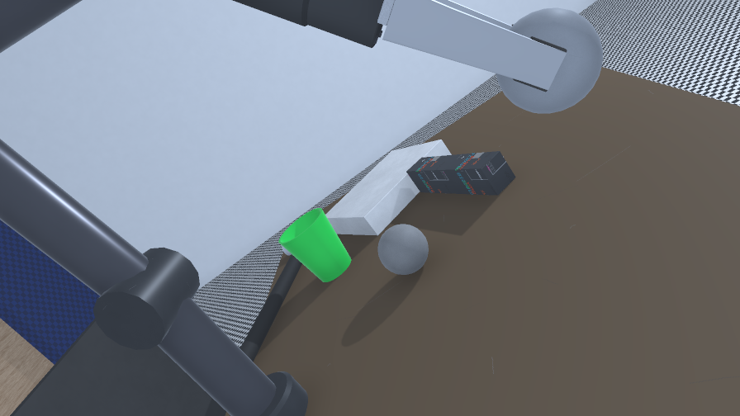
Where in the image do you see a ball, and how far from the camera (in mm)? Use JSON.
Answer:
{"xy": [403, 249], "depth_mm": 587}

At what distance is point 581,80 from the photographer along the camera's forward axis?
1.002 feet

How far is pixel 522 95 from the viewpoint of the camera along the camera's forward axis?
31.9cm

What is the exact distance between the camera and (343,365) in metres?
0.549

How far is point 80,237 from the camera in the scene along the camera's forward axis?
1.424 feet

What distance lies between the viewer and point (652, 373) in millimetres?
323

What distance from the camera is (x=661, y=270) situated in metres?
0.387

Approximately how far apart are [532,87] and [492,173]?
0.340m

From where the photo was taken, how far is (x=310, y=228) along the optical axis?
717mm

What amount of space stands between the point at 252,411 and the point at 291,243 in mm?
270

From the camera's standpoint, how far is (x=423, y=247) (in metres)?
0.597

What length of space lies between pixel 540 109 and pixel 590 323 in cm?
17.6

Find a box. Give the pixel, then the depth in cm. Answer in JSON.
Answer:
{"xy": [462, 173], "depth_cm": 67.9}

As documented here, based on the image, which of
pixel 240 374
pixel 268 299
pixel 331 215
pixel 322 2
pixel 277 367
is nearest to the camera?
pixel 322 2

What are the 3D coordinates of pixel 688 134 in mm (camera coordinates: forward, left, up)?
(508, -324, 75)

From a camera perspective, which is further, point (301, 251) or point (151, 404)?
point (151, 404)

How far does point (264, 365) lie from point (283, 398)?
0.563 ft

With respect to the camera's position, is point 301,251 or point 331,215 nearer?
point 301,251

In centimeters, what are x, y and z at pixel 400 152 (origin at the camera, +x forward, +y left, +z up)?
(94.3, -5.8, 10.5)
